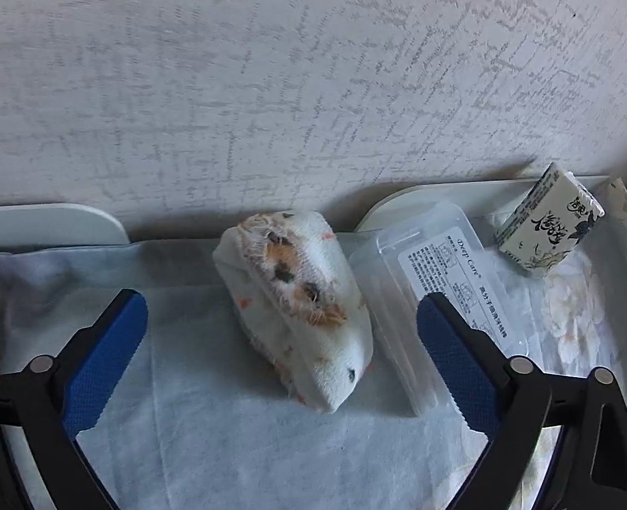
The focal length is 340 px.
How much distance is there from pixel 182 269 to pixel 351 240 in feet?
0.32

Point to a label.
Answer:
(468, 278)

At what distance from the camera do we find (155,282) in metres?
0.17

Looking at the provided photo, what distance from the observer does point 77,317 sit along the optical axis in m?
0.14

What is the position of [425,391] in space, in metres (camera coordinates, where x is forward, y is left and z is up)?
(0.176, -0.065, -0.079)

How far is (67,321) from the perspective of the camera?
0.14 meters

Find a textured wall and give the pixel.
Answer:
[284,29]

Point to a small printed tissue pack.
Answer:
(550, 221)

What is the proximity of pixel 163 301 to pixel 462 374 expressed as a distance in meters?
0.14

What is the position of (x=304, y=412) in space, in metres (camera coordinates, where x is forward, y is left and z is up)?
(0.167, 0.003, -0.085)

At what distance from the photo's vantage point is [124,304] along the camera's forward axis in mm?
95

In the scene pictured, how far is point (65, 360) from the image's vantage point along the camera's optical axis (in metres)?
0.07

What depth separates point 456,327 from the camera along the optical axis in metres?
0.10

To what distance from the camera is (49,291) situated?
14.0 cm

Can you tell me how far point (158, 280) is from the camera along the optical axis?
168 mm
